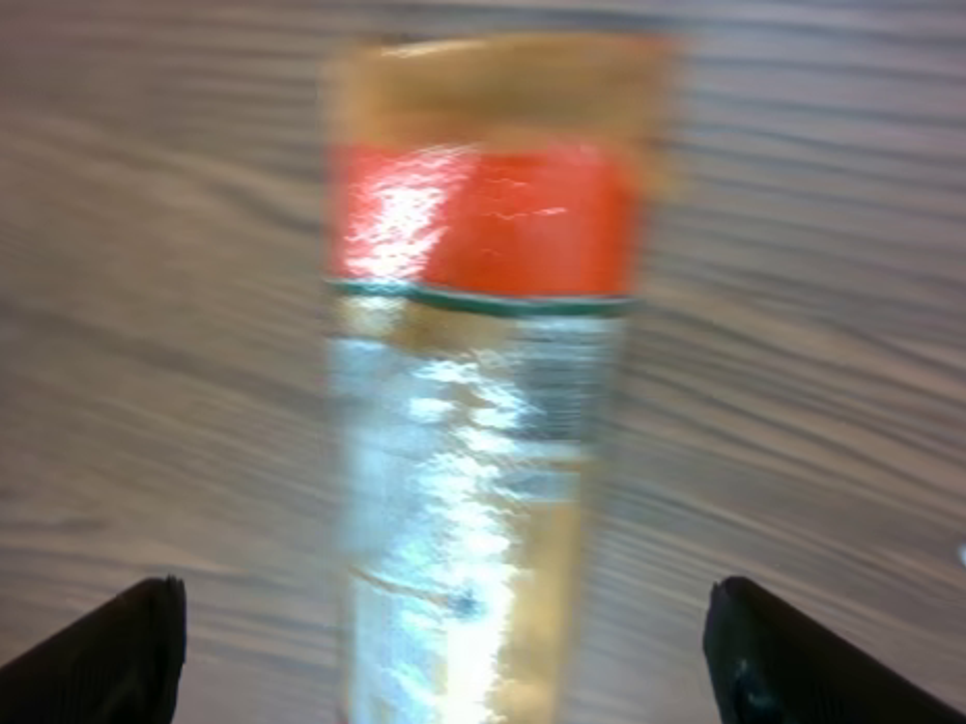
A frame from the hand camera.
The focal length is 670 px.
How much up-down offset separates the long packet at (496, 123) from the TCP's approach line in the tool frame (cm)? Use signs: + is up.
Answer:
5.6
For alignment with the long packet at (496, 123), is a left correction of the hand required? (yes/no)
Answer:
No.
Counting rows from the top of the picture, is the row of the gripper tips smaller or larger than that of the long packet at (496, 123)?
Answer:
Larger.
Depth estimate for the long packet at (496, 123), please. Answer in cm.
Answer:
18.2
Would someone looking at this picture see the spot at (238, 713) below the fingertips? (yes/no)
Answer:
Yes.
